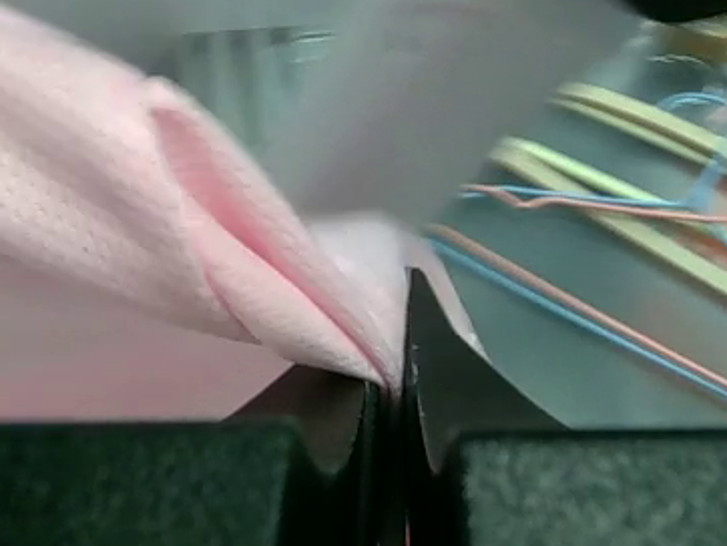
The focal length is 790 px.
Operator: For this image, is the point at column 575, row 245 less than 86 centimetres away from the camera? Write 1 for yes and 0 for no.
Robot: 1
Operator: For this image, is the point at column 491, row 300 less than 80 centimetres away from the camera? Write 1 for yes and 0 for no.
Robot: 1
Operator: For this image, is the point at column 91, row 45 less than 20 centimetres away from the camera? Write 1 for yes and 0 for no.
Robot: 0
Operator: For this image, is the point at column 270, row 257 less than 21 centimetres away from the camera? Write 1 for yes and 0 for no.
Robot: 1
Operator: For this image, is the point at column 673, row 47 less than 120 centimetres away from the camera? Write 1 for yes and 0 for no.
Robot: 1
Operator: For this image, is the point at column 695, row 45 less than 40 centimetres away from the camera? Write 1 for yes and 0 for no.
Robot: 0
